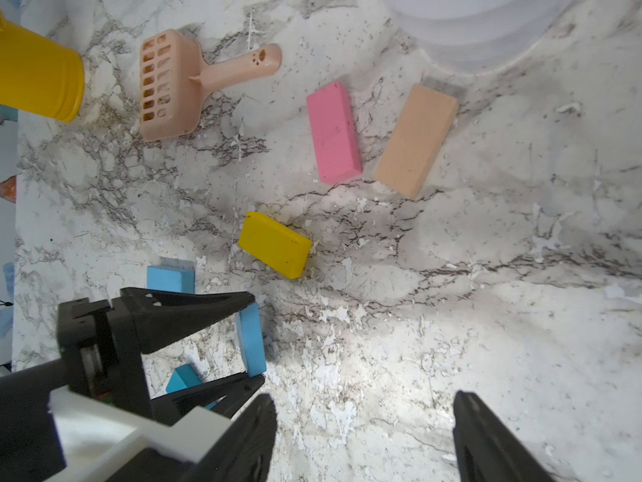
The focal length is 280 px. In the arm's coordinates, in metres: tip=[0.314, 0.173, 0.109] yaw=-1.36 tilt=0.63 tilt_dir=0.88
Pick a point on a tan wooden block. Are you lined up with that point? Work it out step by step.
Tan wooden block: at (430, 109)
Going straight down, the gripper lands at: (423, 334)
Error right in the picture ≈ 0.007 m
Error up in the picture ≈ 0.133 m
Picture right, in the arm's axes = (cos(yaw), sin(yaw)) = (cos(-1.36), sin(-1.36)) = (0.209, -0.978)
Picture up, in the arm's axes = (-sin(yaw), cos(yaw)) = (0.978, 0.209)
Move = error right * picture right + error up * picture up = 0.007 * (0.209, -0.978) + 0.133 * (0.978, 0.209) = (0.132, 0.021) m
Goal = tip + move = (0.314, 0.173) + (0.132, 0.021) = (0.446, 0.194) m
Length of the move = sqrt(0.132^2 + 0.021^2) = 0.134 m
Lined up (within 0.02 m)? 0.134 >= 0.02, so no
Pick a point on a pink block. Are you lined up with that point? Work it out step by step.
Pink block: at (337, 160)
Going straight down, the gripper lands at: (423, 334)
Error right in the picture ≈ -0.057 m
Error up in the picture ≈ 0.112 m
Picture right, in the arm's axes = (cos(yaw), sin(yaw)) = (cos(-1.36), sin(-1.36)) = (0.209, -0.978)
Picture up, in the arm's axes = (-sin(yaw), cos(yaw)) = (0.978, 0.209)
Move = error right * picture right + error up * picture up = -0.057 * (0.209, -0.978) + 0.112 * (0.978, 0.209) = (0.098, 0.079) m
Goal = tip + move = (0.314, 0.173) + (0.098, 0.079) = (0.412, 0.252) m
Length of the move = sqrt(0.098^2 + 0.079^2) = 0.126 m
Lined up (within 0.02 m)? 0.126 >= 0.02, so no
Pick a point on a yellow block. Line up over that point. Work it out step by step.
Yellow block: at (276, 244)
Going straight down, the gripper lands at: (423, 334)
Error right in the picture ≈ -0.113 m
Error up in the picture ≈ 0.057 m
Picture right, in the arm's axes = (cos(yaw), sin(yaw)) = (cos(-1.36), sin(-1.36)) = (0.209, -0.978)
Picture up, in the arm's axes = (-sin(yaw), cos(yaw)) = (0.978, 0.209)
Move = error right * picture right + error up * picture up = -0.113 * (0.209, -0.978) + 0.057 * (0.978, 0.209) = (0.032, 0.122) m
Goal = tip + move = (0.314, 0.173) + (0.032, 0.122) = (0.346, 0.295) m
Length of the move = sqrt(0.032^2 + 0.122^2) = 0.126 m
Lined up before moving (within 0.02 m)? 0.126 >= 0.02, so no
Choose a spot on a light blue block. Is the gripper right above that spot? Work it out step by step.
Light blue block: at (248, 318)
Going straight down, the gripper lands at: (423, 334)
Error right in the picture ≈ -0.119 m
Error up in the picture ≈ 0.007 m
Picture right, in the arm's axes = (cos(yaw), sin(yaw)) = (cos(-1.36), sin(-1.36)) = (0.209, -0.978)
Picture up, in the arm's axes = (-sin(yaw), cos(yaw)) = (0.978, 0.209)
Move = error right * picture right + error up * picture up = -0.119 * (0.209, -0.978) + 0.007 * (0.978, 0.209) = (-0.018, 0.118) m
Goal = tip + move = (0.314, 0.173) + (-0.018, 0.118) = (0.296, 0.291) m
Length of the move = sqrt((-0.018)^2 + 0.118^2) = 0.119 m
Lined up (within 0.02 m)? 0.119 >= 0.02, so no
